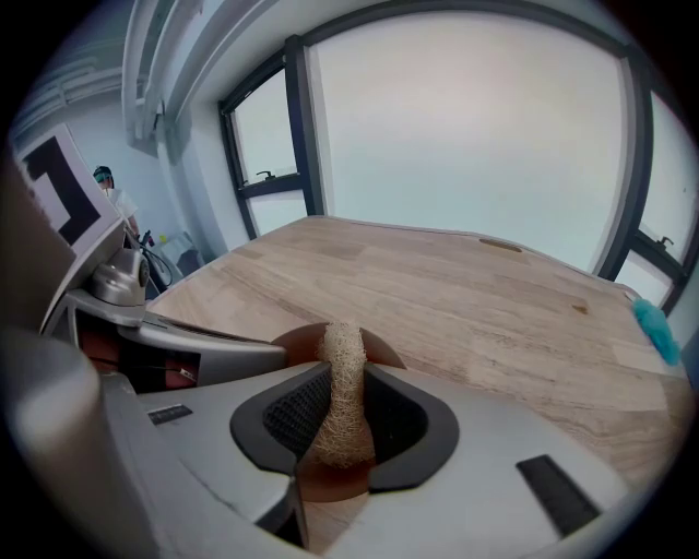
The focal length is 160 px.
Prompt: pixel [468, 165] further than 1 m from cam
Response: no

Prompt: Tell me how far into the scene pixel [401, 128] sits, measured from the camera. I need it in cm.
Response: 54.2

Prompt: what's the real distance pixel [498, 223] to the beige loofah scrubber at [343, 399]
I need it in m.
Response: 0.854

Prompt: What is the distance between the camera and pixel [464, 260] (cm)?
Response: 28.1

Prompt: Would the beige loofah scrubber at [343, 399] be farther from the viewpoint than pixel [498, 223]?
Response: no

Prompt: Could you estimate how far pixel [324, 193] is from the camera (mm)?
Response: 909

